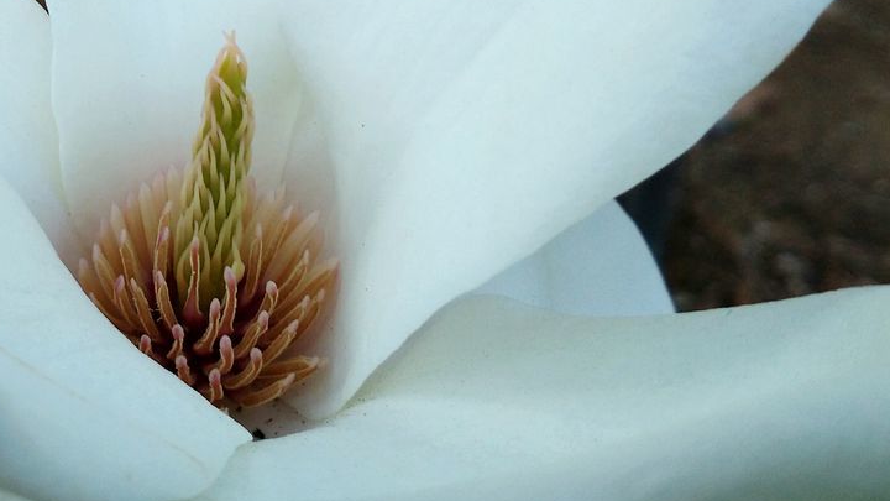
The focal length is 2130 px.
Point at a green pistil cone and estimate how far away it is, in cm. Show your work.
Position in the image: (218, 179)
Opposite edges: (202, 306), (230, 36)
Size in the image = √((230 - 202)² + (306 - 36)²) = 271 px
True size ≈ 2.3 cm
Depth = focal length · true size / size in the image = 2130 · 2.3 / 271 = 18.1 cm
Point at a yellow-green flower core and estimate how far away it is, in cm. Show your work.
Position in the image: (216, 261)
Opposite edges: (229, 36), (229, 407)
Size in the image = 407 - 36 = 371 px
True size ≈ 3.2 cm
Depth = focal length · true size / size in the image = 2130 · 3.2 / 371 = 18.4 cm
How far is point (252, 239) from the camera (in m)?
0.18
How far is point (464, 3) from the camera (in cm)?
16.6
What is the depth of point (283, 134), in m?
0.19
